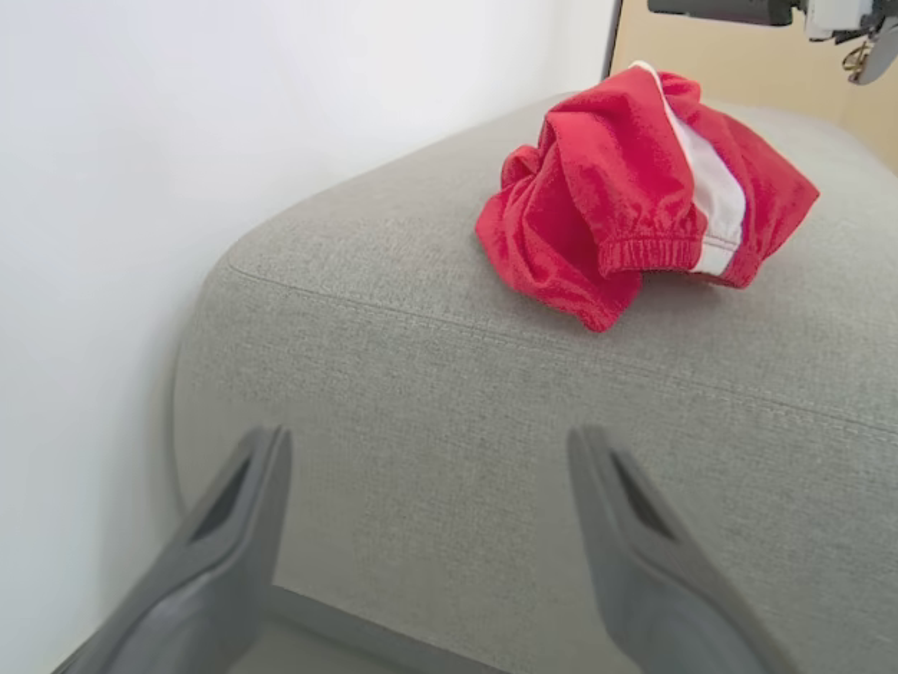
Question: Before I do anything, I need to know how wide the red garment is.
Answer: About 0.121 m

